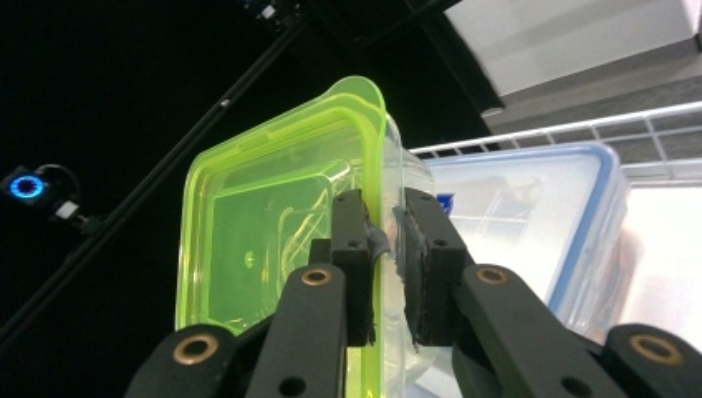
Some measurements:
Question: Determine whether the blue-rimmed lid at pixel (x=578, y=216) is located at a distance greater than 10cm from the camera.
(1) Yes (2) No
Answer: (1) Yes

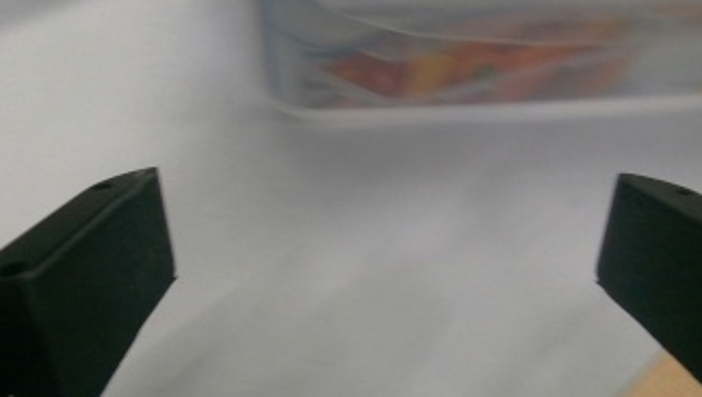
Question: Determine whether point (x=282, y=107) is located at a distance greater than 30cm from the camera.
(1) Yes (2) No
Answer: (2) No

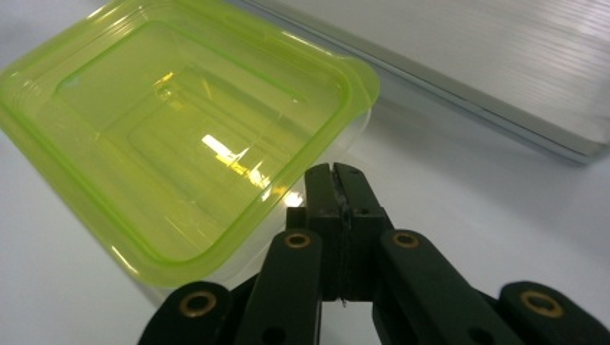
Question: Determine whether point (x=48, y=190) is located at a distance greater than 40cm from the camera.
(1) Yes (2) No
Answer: (2) No

